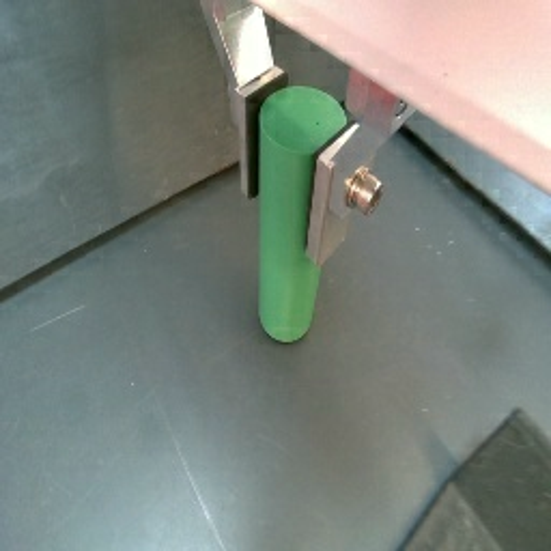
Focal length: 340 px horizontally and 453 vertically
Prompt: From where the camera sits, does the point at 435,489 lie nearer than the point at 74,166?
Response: Yes

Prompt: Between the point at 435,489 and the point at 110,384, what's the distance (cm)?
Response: About 17.5 centimeters

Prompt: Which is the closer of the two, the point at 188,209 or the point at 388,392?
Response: The point at 388,392

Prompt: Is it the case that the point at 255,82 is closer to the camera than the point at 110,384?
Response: Yes

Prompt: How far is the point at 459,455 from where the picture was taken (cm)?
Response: About 17.5 centimeters

